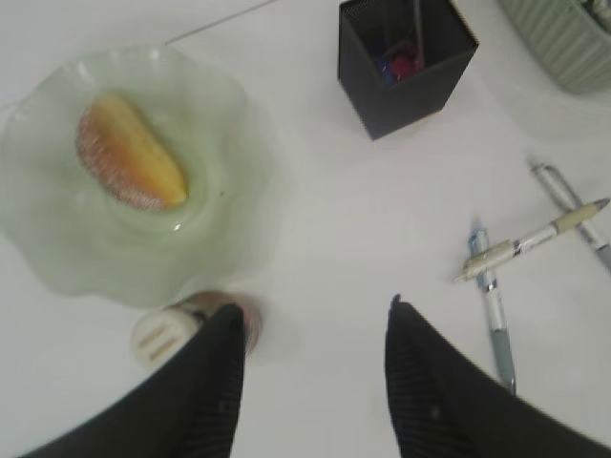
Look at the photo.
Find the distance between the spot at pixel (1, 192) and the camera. The spot at pixel (1, 192) sits about 37.0 cm away.
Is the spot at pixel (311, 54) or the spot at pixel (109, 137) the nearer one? Closer: the spot at pixel (109, 137)
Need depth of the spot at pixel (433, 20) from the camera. 35.2 cm or so.
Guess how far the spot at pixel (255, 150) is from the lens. It's about 37.2 cm away.
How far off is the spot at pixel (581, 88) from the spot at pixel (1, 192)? I'd say 47.9 cm.
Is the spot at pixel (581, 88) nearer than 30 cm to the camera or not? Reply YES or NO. NO.
